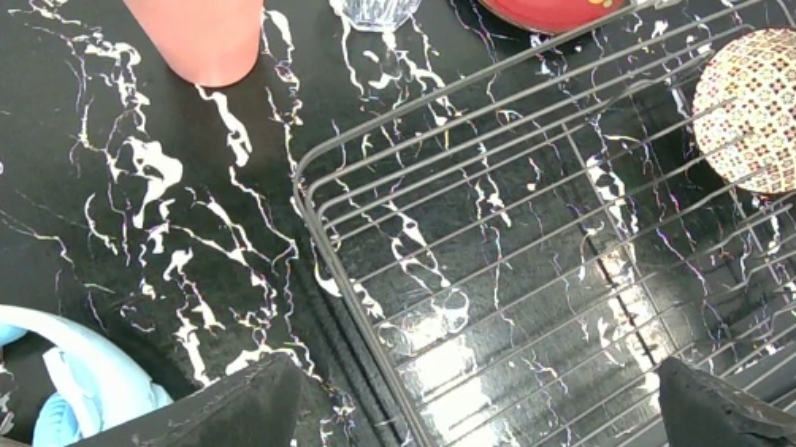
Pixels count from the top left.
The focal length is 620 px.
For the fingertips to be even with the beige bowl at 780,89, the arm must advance 0.301 metres.
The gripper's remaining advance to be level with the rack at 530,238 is 0.242 metres.
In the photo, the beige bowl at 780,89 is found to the right of the gripper.
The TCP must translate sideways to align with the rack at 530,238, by 0.031 metres to the right.
